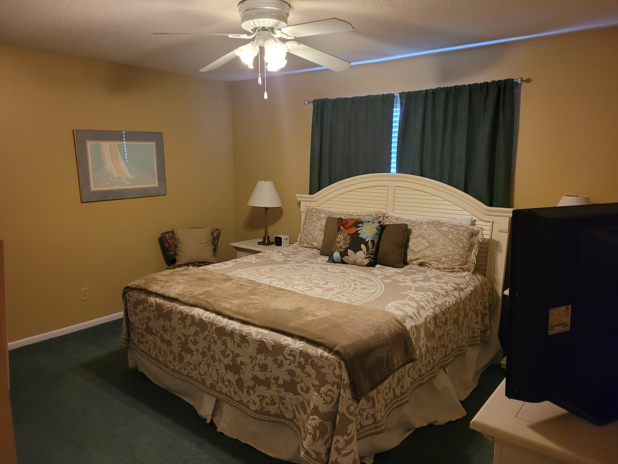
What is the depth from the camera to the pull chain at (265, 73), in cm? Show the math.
Edge pixels: (264, 47), (265, 99)
Real size parallel to the image plane: about 30.5 cm
Size in the image = sqrt((265 - 264)^2 + (99 - 47)^2) = 52 px
Focal length: about 460 px
Depth = focal length * real size / size in the image = 460 * 30.5 / 52 = 269.8 cm
